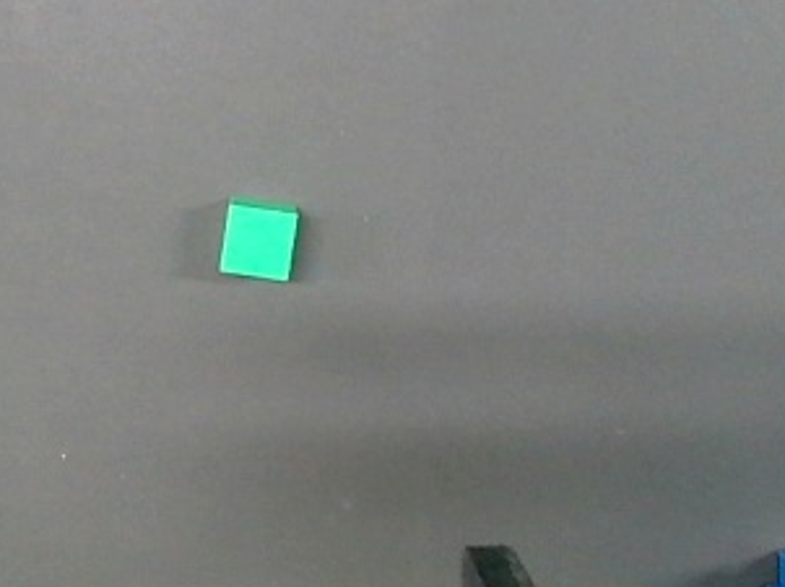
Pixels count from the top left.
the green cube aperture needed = 1.5 inches
